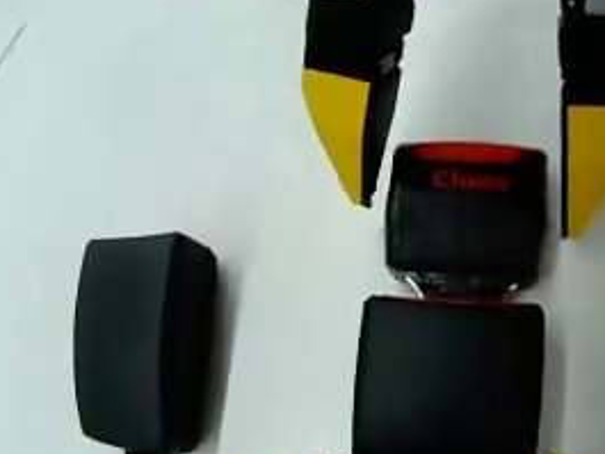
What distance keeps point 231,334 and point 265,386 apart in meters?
0.02

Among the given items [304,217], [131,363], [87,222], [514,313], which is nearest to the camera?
[514,313]

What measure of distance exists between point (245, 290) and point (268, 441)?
54 mm

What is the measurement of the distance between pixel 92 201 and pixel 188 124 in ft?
0.20

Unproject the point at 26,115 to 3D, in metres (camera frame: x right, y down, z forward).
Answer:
(-0.198, -0.074, 0.293)

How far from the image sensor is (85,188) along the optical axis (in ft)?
0.76

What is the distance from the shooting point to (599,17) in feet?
0.29

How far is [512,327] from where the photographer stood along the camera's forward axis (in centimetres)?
10.3

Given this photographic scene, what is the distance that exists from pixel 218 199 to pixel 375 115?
0.290 feet

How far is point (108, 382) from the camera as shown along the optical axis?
0.15m

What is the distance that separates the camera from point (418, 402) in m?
0.10

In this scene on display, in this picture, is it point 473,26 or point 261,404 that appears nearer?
point 261,404

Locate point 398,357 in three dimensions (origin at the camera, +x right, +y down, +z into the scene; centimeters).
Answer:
(2.2, 3.1, 11.1)

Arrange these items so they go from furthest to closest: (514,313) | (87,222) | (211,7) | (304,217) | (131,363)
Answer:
(211,7) → (87,222) → (304,217) → (131,363) → (514,313)

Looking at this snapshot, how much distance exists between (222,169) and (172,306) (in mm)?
69

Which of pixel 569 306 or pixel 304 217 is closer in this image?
pixel 569 306

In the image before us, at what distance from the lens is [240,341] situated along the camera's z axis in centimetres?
16.8

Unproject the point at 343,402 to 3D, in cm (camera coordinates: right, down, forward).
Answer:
(1.1, 5.5, 14.6)

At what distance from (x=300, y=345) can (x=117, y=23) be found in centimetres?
26.0

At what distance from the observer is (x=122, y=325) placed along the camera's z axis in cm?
15.5

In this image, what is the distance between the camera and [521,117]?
166 mm

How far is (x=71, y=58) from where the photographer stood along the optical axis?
0.30 m
